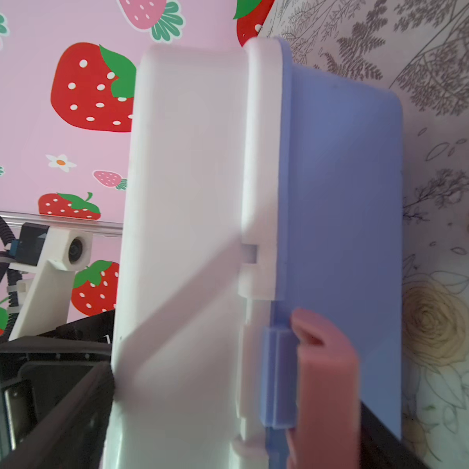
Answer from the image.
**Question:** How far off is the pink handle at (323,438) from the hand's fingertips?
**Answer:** 44 mm

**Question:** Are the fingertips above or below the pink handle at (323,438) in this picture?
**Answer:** above

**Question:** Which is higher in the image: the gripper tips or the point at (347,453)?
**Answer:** the gripper tips

